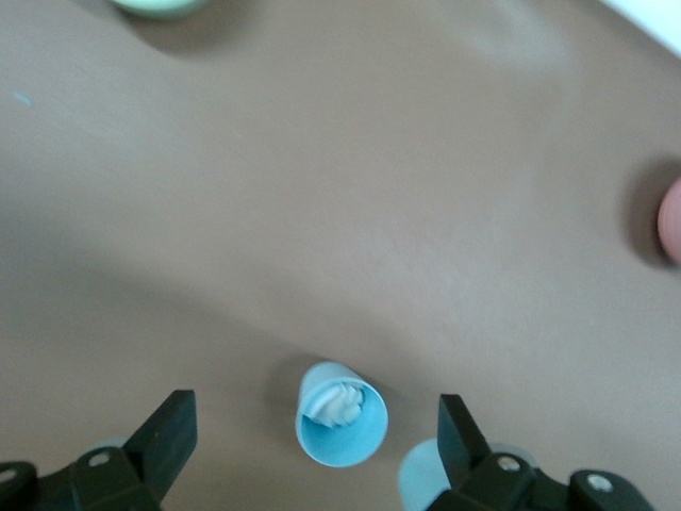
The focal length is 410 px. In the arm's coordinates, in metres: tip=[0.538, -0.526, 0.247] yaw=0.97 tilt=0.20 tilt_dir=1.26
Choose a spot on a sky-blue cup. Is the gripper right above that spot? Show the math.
Sky-blue cup: at (338, 446)
Where the gripper would land: (286, 316)
Error right in the image ~ 0.042 m
Error up in the image ~ -0.116 m
Image right, in the arm's axes = (cos(yaw), sin(yaw)) = (cos(0.97), sin(0.97)) = (0.565, 0.825)
Image up, in the arm's axes = (-sin(yaw), cos(yaw)) = (-0.825, 0.565)
Move = error right * image right + error up * image up = 0.042 * (0.565, 0.825) + (-0.116) * (-0.825, 0.565) = (0.119, -0.031) m
Target = tip + move = (0.538, -0.526) + (0.119, -0.031) = (0.657, -0.557) m
Length of the move = sqrt(0.119**2 + (-0.031)**2) = 0.123 m
Lined up (within 0.02 m)? 0.123 >= 0.02, so no
